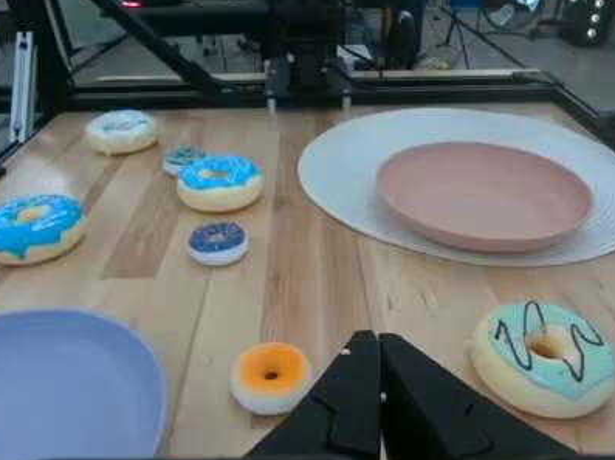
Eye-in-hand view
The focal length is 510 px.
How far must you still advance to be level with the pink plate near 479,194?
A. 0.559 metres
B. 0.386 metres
B.
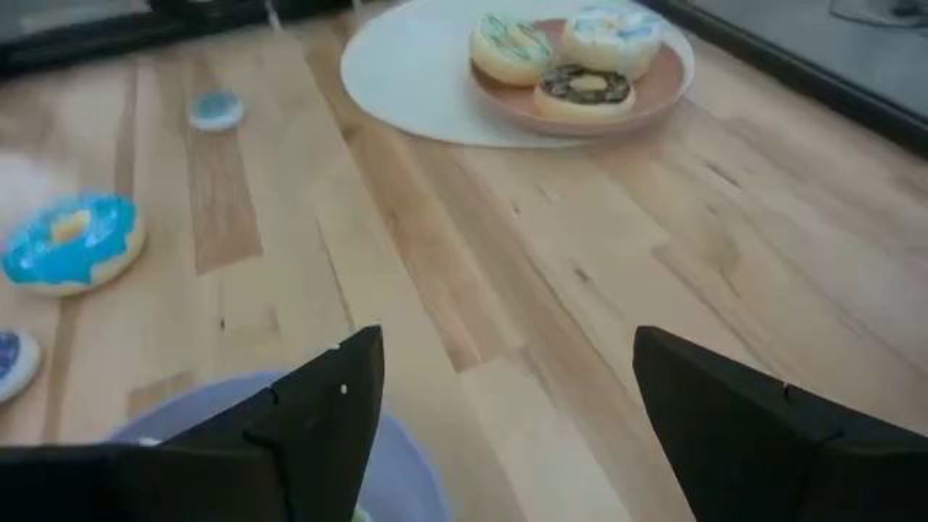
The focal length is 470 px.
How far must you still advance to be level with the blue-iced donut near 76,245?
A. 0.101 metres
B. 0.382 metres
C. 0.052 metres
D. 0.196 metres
D.
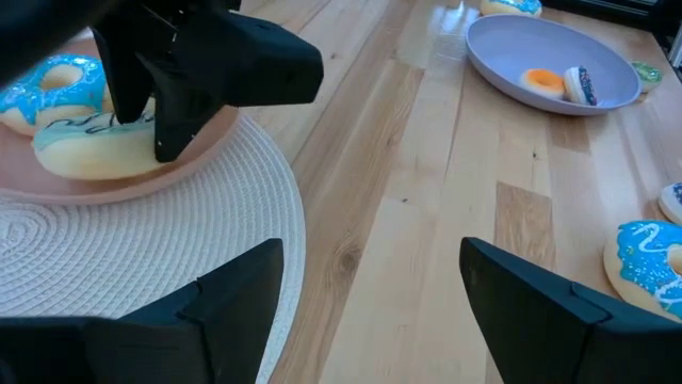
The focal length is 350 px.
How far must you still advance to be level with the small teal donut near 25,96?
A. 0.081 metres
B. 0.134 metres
B.
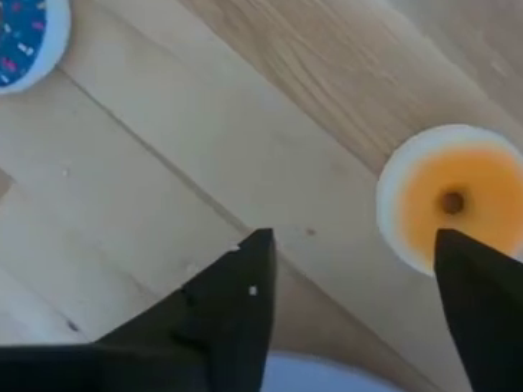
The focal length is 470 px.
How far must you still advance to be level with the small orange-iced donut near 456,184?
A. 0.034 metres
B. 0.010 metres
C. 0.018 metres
A.
